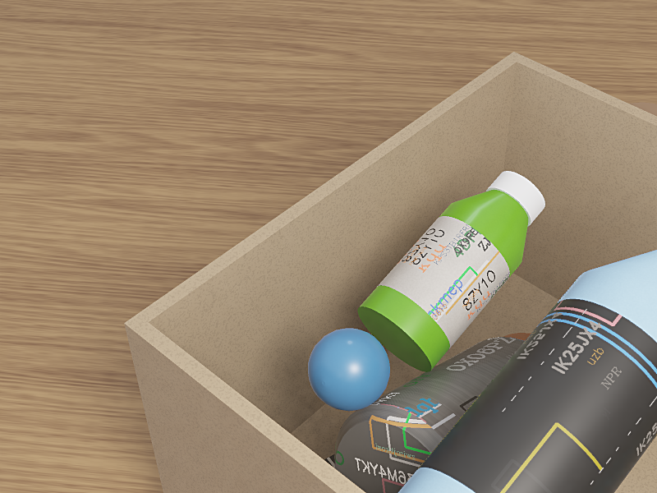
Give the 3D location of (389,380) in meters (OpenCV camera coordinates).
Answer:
(0.039, 0.085, 0.665)

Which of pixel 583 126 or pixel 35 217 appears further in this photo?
pixel 35 217

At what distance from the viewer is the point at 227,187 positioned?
81.0 cm

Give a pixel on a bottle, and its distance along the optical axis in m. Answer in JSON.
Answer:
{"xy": [452, 272], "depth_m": 0.526}

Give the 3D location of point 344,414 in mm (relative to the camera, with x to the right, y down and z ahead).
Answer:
(10, 104, 646)

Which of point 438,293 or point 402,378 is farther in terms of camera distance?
point 402,378

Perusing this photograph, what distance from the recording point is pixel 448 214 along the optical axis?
1.797 ft

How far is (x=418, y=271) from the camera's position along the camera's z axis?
52.8cm

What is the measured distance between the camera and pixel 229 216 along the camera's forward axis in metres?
0.786

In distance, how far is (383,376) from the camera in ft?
1.624

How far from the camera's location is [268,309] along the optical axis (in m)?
0.551

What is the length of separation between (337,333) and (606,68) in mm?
519

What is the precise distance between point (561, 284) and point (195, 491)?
0.977ft

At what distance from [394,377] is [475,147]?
154 mm

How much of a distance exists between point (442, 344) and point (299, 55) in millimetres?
479

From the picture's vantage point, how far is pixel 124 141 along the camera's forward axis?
2.806 feet

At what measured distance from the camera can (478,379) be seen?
0.520 metres
